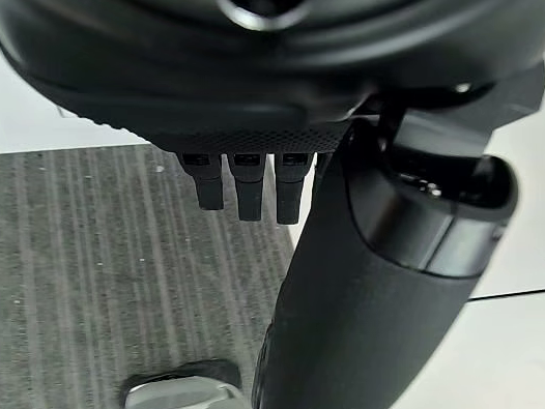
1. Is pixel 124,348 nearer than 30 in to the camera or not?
Yes.
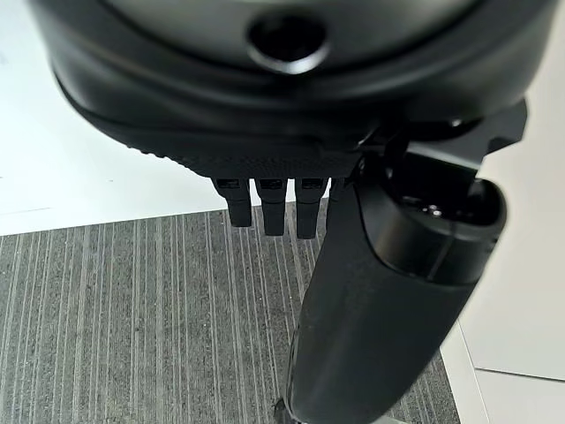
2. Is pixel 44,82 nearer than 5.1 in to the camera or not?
No.
